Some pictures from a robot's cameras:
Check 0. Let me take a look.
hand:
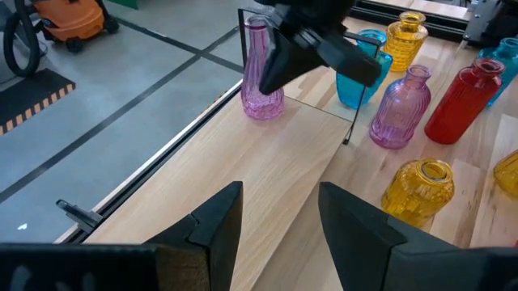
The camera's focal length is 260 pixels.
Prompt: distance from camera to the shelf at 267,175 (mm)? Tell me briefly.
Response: Depth: 352 mm.

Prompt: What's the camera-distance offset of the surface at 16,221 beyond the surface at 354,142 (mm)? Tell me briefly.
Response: Roughly 884 mm farther from the camera.

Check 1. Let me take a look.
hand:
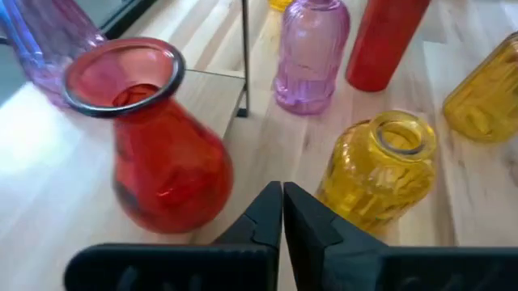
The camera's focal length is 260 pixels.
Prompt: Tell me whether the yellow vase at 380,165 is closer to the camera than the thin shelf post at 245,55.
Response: Yes

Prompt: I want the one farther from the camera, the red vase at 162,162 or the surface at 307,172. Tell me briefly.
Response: The surface at 307,172 is further away.

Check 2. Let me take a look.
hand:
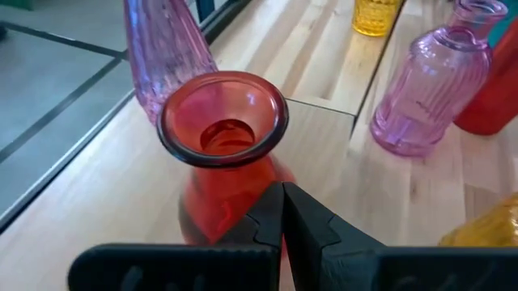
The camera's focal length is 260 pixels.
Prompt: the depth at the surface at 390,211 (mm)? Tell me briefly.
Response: Maybe 218 mm.

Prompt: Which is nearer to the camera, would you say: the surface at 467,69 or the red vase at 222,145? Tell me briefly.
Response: The red vase at 222,145, by the look of it.

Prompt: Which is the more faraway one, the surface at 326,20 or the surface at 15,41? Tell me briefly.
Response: That would be the surface at 15,41.

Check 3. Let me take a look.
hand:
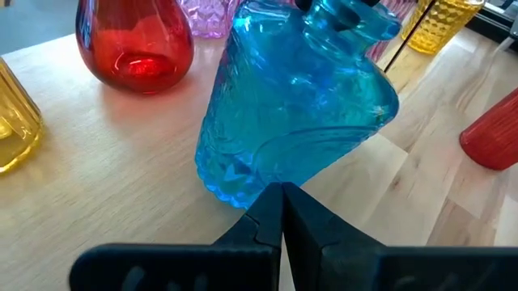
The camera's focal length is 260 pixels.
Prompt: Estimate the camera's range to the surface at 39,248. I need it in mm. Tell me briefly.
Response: Roughly 112 mm from the viewpoint.

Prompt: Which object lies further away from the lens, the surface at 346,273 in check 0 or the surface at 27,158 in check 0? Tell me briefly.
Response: The surface at 27,158 in check 0 is more distant.

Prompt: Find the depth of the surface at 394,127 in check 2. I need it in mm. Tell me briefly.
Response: Close to 240 mm.

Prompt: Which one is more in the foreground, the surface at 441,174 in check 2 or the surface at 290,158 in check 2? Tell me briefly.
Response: Looks like the surface at 290,158 in check 2.

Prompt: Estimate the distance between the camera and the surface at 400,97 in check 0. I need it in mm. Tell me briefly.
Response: It's about 364 mm away.

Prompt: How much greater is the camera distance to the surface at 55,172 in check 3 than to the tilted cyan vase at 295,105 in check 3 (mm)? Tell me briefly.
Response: It's 44 mm deeper.

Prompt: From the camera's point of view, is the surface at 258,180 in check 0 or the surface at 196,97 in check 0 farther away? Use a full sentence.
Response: The surface at 196,97 in check 0 is the more distant one.

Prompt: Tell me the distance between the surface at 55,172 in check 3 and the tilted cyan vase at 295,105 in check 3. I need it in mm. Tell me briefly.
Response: 128 mm

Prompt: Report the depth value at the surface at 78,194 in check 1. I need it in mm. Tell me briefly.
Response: Looks like 177 mm.

